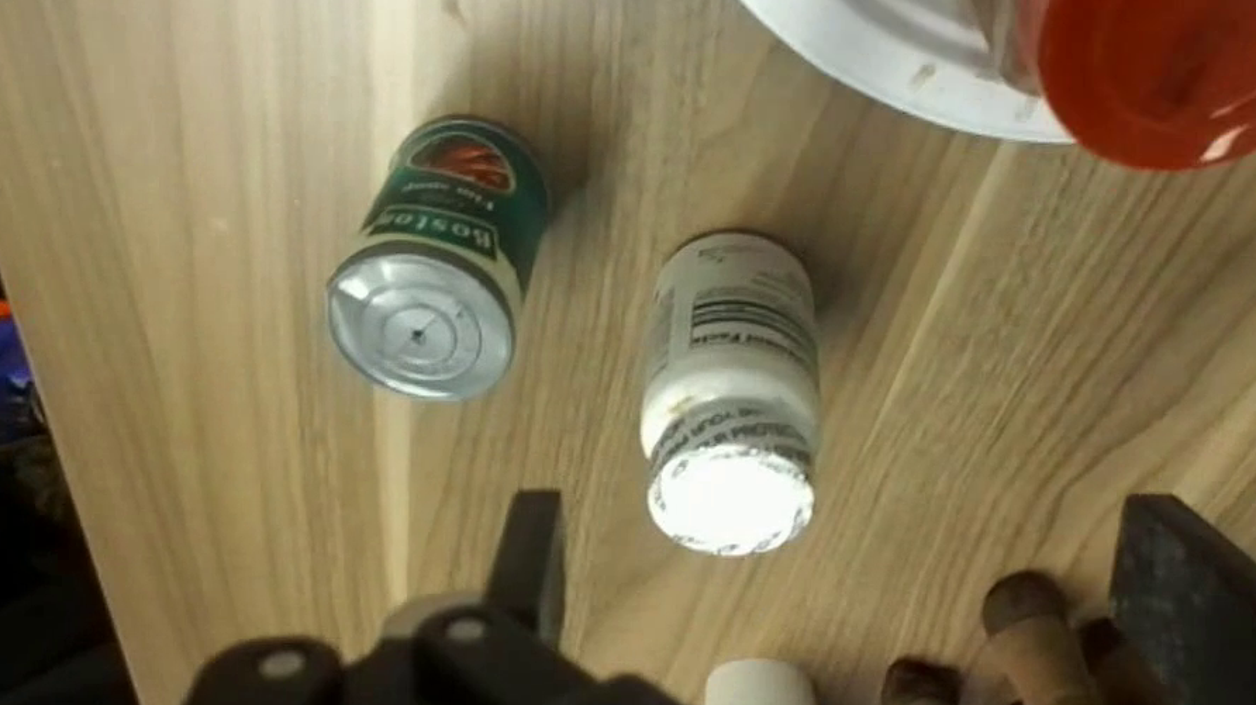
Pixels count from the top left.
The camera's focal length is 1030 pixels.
Prompt: Which statement about distance from the camera is false: the white cylindrical plastic bottle @ (x=728, y=431) is nearer or the cap @ (x=1203, y=2) is nearer?
Response: The white cylindrical plastic bottle is nearer

Prompt: Reading the scene left to right like a line of text, which comes first, the white cylindrical plastic bottle @ (x=728, y=431) or the cap @ (x=1203, y=2)?
Response: The white cylindrical plastic bottle

Prompt: Is the cap @ (x=1203, y=2) closest to the right or left edge of the photo?
Response: Right

Prompt: To stretch a string straight from the camera to one object, which needs the longer string, the cap @ (x=1203, y=2) or the white cylindrical plastic bottle @ (x=728, y=431)?
Response: The white cylindrical plastic bottle

